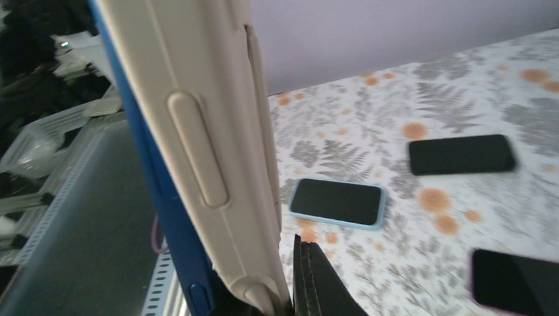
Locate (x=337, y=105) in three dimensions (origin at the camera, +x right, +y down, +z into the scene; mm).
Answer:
(123, -120, 618)

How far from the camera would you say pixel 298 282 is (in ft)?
0.230

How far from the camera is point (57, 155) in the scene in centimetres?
87.1

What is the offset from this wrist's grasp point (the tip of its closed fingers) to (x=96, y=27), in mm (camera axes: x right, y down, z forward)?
(-197, -174, 201)

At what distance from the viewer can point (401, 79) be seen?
0.607 metres

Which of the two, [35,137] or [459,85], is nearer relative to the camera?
[459,85]

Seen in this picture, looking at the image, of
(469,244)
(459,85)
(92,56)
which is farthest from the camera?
(459,85)

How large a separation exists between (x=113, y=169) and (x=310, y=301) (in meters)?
0.786

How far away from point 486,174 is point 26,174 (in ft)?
4.046

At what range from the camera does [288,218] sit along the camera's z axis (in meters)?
0.481

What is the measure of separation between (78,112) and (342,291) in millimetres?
1290

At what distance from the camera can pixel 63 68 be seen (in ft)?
3.905

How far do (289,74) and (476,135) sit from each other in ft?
1.464

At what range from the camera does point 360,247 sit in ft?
1.358

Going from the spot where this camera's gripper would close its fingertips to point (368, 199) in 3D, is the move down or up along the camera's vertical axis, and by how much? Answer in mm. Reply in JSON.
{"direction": "down", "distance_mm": 28}

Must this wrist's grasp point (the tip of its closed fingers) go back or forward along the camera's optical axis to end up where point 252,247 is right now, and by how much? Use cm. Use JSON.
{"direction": "back", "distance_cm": 4.0}

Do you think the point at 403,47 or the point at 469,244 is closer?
the point at 469,244

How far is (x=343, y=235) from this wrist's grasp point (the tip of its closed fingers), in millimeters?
360

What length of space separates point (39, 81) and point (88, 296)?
9.053ft

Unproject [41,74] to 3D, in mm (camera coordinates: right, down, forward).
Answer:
(-2080, -752, 2432)

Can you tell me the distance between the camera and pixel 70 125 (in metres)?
1.089

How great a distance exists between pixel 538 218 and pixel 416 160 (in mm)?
168

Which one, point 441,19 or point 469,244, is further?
point 441,19

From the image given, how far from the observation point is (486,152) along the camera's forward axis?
17.24 inches

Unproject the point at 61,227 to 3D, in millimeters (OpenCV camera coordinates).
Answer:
(-499, 152, 638)

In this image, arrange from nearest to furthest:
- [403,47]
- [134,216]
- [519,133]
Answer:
1. [519,133]
2. [134,216]
3. [403,47]

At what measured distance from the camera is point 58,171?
793 mm
